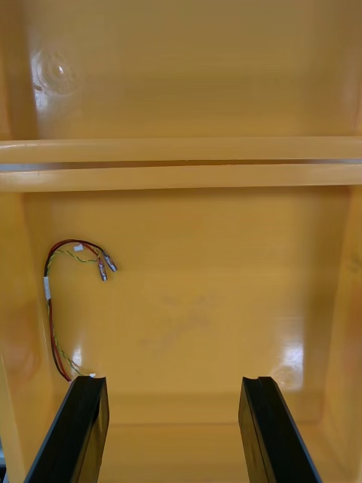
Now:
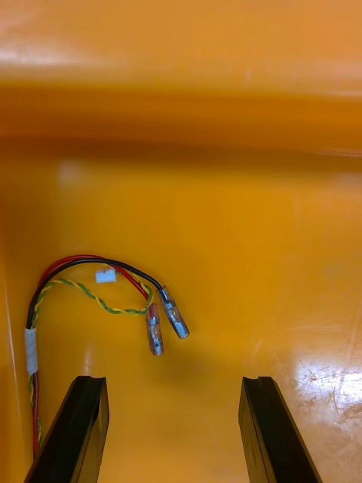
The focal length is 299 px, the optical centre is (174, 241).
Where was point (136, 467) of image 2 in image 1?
[103, 342]
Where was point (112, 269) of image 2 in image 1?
[81, 244]
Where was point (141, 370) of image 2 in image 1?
[99, 291]
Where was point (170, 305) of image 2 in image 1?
[107, 257]
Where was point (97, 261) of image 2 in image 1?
[74, 241]
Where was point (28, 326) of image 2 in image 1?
[44, 275]
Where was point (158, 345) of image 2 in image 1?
[104, 276]
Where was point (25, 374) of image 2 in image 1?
[44, 299]
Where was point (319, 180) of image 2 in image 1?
[160, 199]
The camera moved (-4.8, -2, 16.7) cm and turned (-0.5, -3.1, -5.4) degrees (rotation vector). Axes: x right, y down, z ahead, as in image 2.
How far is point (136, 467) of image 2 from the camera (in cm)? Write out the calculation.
Match in image 1: (103, 342)
Lens distortion: too large to triangulate
Depth ≈ 15.3 cm
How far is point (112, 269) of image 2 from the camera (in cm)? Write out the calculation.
Match in image 1: (81, 244)
Lens distortion: small
With the camera's turn undone = (81, 244) rotated by (0.5, 3.1, 5.4) degrees = (99, 233)
Shift in y = 233 - 269 = -36 px
Pixels from centre = 233 - 241 = -8 px
Depth = (focal length · move down - pixels from centre · move ahead) / shift = (299 · (-2) - (-8) · 16.7) / (-36) = (-598 - (-133.6)) / (-36) = -464.4 / (-36) = 12.9 cm
